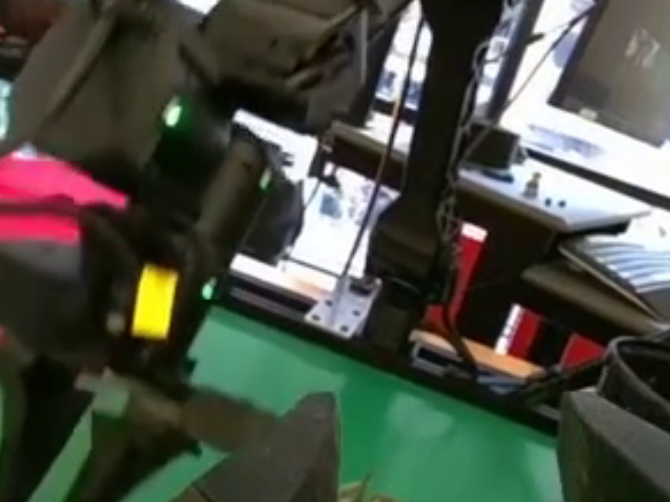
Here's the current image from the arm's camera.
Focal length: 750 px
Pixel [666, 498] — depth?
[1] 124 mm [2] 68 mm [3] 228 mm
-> 2
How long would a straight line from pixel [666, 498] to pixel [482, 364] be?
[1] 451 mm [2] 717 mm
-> 2
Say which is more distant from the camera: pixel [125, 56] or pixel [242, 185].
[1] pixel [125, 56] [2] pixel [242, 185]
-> 2
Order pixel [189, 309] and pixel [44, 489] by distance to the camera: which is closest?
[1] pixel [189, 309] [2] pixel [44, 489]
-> 1
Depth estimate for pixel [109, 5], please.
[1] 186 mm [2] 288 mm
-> 2
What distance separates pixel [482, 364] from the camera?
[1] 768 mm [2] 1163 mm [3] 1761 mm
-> 1
